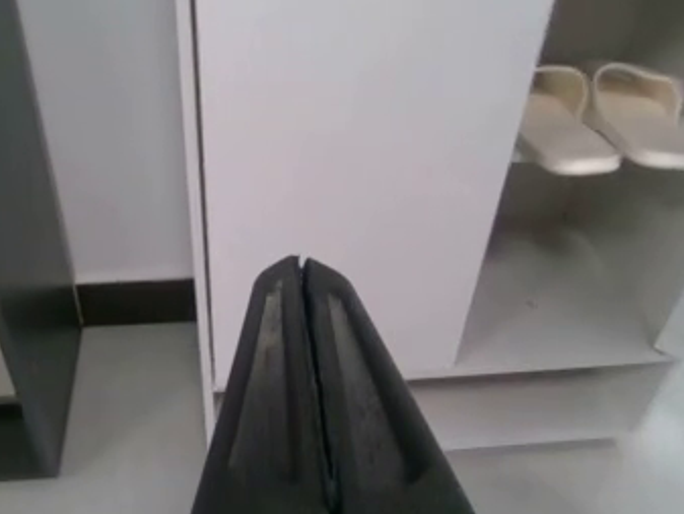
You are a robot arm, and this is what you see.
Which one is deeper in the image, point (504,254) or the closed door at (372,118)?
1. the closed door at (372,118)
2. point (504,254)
2
